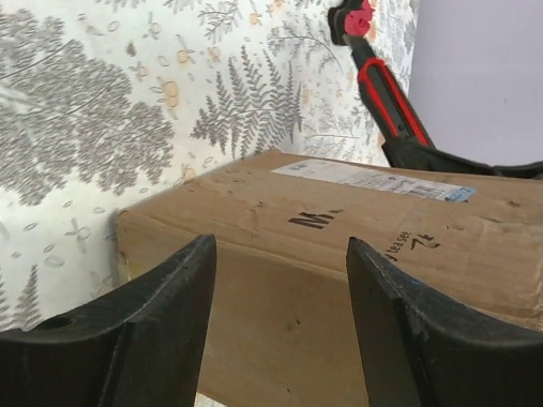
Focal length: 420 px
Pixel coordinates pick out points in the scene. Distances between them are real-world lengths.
<question>How far apart, point to point, are pixel (357, 208) and pixel (310, 366)?</question>
<answer>0.087 m</answer>
<question>Depth of pixel (310, 366) from the viewer?</question>
<answer>0.189 m</answer>
<question>Is pixel (440, 137) nearer the camera than pixel (357, 208) is? Yes or no?</question>
<answer>No</answer>
